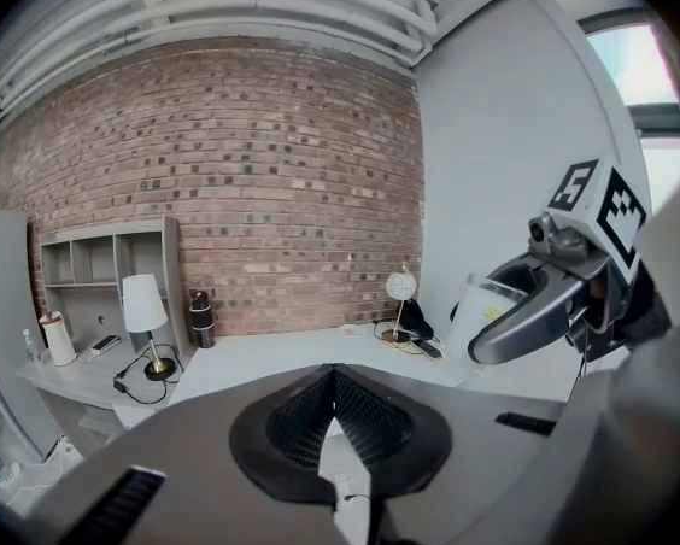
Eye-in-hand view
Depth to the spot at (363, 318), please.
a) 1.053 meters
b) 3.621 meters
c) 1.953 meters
a

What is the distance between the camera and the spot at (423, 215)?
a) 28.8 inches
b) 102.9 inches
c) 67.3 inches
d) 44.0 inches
d

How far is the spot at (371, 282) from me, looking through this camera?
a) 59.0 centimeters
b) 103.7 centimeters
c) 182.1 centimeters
b

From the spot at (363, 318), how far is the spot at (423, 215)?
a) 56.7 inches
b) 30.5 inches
b

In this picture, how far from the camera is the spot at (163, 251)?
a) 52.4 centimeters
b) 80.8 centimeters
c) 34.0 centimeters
a

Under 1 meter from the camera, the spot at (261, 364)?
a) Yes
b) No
a

